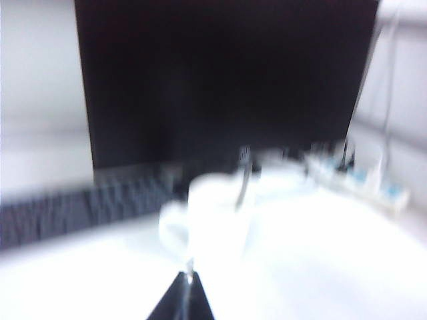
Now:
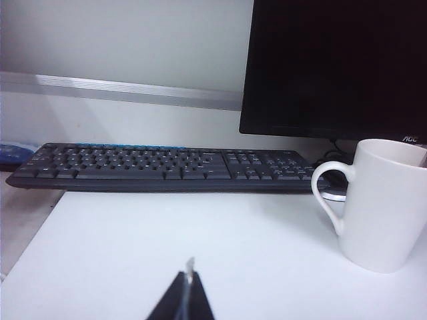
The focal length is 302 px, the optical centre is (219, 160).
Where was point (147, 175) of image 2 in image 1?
out of view
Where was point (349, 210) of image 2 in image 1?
[189, 241]
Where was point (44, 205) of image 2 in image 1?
out of view
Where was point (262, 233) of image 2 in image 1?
[123, 272]
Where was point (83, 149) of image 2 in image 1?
out of view
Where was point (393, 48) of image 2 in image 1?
[218, 84]
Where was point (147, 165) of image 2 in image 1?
out of view
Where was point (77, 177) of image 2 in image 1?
out of view
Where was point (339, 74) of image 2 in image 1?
[177, 110]
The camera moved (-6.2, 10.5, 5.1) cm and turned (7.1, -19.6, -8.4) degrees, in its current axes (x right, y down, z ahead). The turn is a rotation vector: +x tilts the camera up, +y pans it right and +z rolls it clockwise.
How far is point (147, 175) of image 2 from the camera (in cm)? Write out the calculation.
Match in image 1: out of view, so can't triangulate
Depth ~ 41.1 cm
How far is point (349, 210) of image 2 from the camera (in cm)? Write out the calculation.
Match in image 1: (189, 241)
Lens distortion: small
Corrected for the turn = (189, 241) rotated by (-7.1, 19.6, 8.4) degrees = (279, 287)
Disparity in y = 287 - 210 = 77 px
Pixels from centre = 287 - 160 = 127 px
Depth = (focal length * move down - pixels from centre * move ahead) / disparity = (302 * 10.5 - 127 * 5.1) / 77 = (3171 - 647.7) / 77 = 2523.3 / 77 = 32.8 cm
